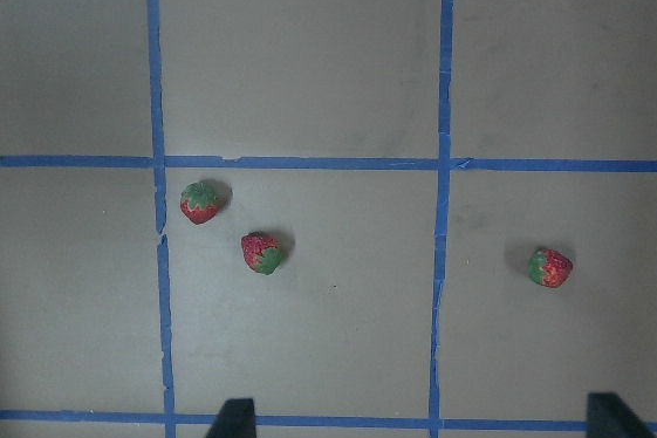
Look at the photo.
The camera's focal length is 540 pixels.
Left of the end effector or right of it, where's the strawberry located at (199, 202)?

Left.

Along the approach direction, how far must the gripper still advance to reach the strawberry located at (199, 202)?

28.4 cm.

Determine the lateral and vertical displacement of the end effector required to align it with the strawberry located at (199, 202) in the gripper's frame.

15.8 cm to the left, then 3.7 cm up.

